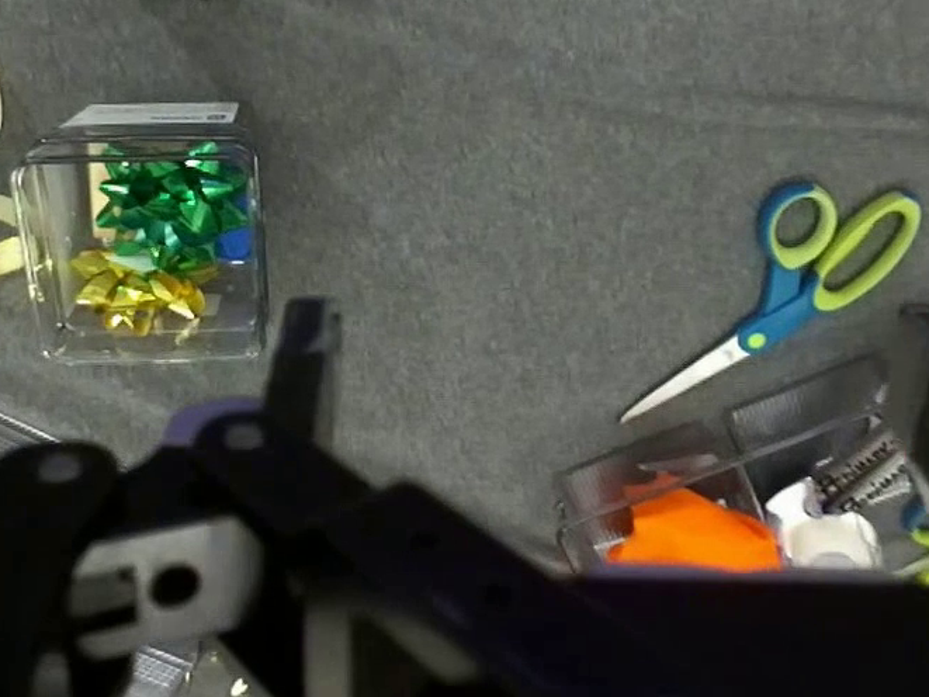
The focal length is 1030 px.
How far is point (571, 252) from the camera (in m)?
0.577
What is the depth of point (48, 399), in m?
0.593
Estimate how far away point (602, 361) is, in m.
0.611
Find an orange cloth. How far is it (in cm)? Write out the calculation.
Pixel: (690, 531)
Opposite edges: (633, 525), (772, 533)
Span in pixels = √((772 − 633)² + (533 − 525)²) = 139 px
Physical span ≈ 8.1 cm
Depth = focal length × physical span ÷ span in pixels = 1030 × 8.1 ÷ 139 = 60.0 cm
